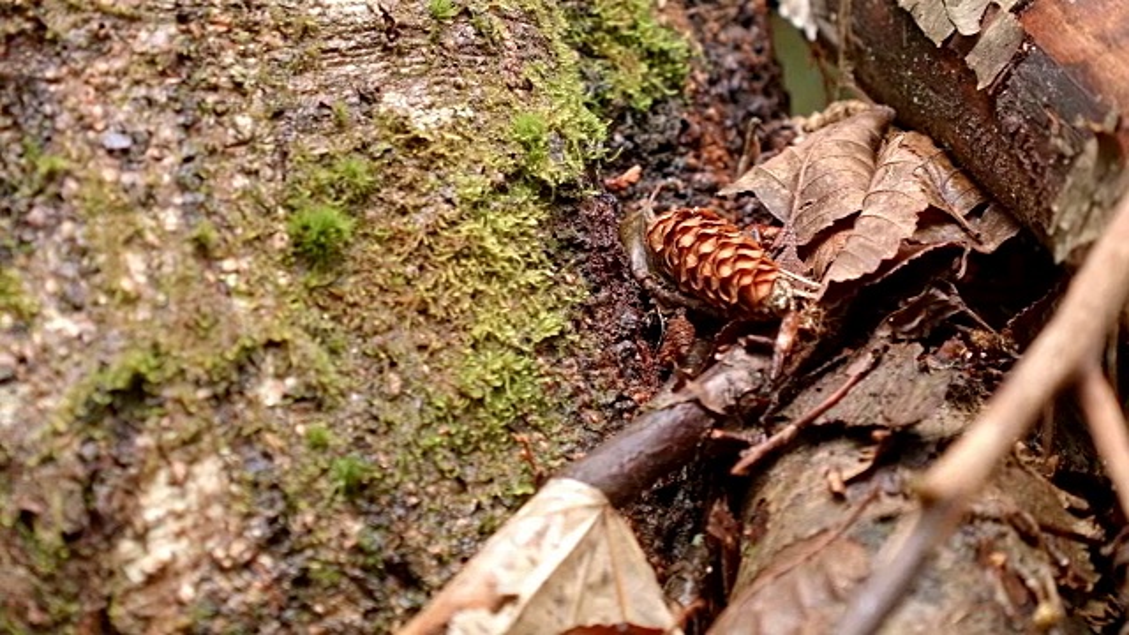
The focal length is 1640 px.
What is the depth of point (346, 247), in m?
0.262
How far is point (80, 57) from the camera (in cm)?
25.6
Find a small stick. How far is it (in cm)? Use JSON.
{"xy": [807, 418], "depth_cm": 25.7}
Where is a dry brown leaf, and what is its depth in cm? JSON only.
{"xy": [819, 175], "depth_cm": 30.0}
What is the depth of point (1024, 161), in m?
0.278
